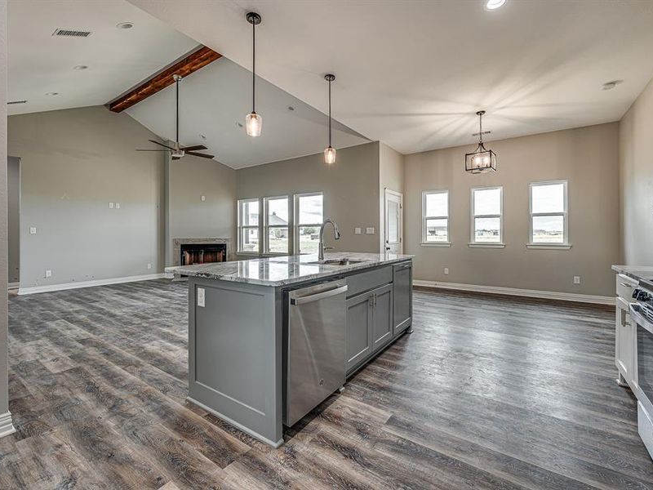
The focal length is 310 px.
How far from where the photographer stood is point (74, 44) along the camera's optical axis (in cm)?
388

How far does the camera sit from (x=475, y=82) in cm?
374

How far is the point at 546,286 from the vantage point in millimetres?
5517

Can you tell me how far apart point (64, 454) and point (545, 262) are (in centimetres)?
658

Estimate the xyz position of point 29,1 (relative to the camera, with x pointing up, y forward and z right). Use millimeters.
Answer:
(2182, 2878, -2654)

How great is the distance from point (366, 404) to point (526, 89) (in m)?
4.11

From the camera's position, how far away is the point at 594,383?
7.93 feet

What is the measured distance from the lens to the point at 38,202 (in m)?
6.25

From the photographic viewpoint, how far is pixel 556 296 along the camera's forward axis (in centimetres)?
543

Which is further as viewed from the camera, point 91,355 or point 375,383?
point 91,355

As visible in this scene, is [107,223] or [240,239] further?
[240,239]

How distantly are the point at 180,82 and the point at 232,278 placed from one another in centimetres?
568

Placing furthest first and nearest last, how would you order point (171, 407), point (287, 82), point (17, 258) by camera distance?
point (17, 258)
point (287, 82)
point (171, 407)

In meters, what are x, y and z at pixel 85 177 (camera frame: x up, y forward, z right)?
(1.45, 6.89, -5.19)

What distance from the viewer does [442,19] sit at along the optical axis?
2.65 meters

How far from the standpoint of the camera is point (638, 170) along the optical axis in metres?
4.04

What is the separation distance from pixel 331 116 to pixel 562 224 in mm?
4412

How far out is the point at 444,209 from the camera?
21.5ft

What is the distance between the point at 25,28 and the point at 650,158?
7048mm

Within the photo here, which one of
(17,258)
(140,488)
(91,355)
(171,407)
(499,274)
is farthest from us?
(17,258)

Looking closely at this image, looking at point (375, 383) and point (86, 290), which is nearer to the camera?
point (375, 383)

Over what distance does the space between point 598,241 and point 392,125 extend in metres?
3.91

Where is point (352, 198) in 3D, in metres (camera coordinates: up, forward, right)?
(0.99, 6.72, 0.56)
